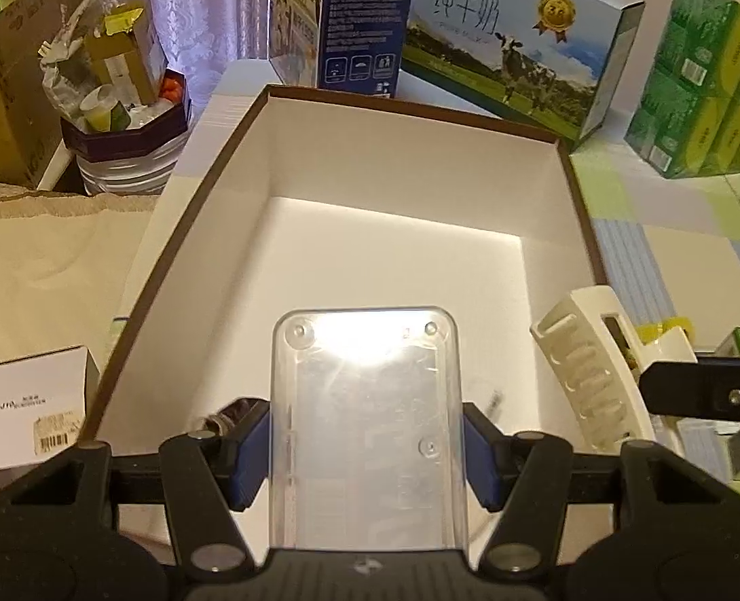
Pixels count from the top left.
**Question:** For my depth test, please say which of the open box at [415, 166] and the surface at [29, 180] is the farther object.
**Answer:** The surface at [29, 180]

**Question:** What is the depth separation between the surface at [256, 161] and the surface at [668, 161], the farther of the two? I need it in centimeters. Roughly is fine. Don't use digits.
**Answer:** Eighteen centimetres

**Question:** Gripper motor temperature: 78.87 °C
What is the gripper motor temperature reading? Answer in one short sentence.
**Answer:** The gripper motor temperature reads 78.87 °C.

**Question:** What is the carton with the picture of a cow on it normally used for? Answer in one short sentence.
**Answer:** It is normally used for packaging milk.

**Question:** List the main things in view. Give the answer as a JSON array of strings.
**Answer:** ["black gripper", "clear plastic case", "open box with white inside", "cream slotted plastic object", "small white box", "carton with a cow picture", "blue box", "green packages", "dark container full of odds and ends", "checked tablecloth"]

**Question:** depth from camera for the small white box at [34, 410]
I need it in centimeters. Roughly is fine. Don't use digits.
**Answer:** Thirty-seven centimetres

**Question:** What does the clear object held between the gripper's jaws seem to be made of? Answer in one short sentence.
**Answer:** It seems to be made of clear plastic.

